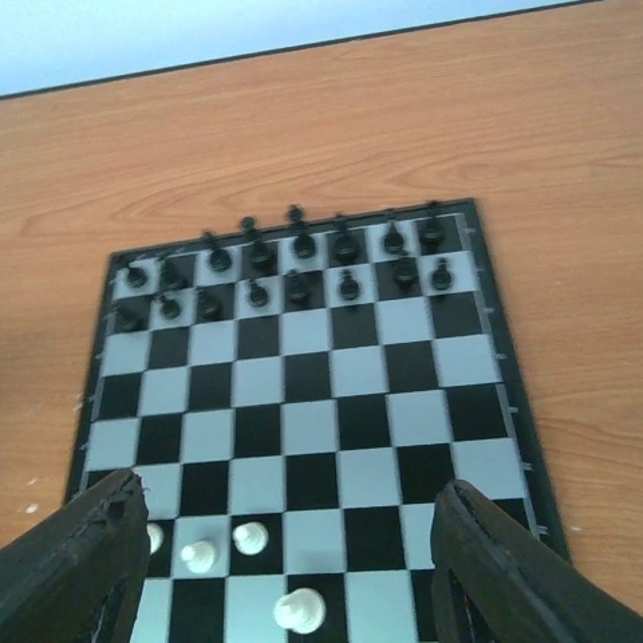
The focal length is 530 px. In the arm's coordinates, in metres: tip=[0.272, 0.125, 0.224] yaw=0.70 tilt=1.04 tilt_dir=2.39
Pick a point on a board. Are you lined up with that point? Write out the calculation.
Board: pixel (363, 421)
Going straight down, the gripper lands at: (378, 586)
Offset right in the picture ≈ -0.001 m
Offset up in the picture ≈ 0.087 m
Picture right, in the arm's axes = (cos(yaw), sin(yaw)) = (cos(0.70), sin(0.70)) = (0.765, 0.644)
Picture up, in the arm's axes = (-sin(yaw), cos(yaw)) = (-0.644, 0.765)
Move = offset right · picture right + offset up · picture up = -0.001 · (0.765, 0.644) + 0.087 · (-0.644, 0.765) = (-0.057, 0.066) m
New position = tip + move = (0.272, 0.125) + (-0.057, 0.066) = (0.215, 0.191) m
Distance to move = √((-0.057)² + 0.066²) = 0.087 m
Lined up (within 0.02 m)? 0.087 ≥ 0.02, so no
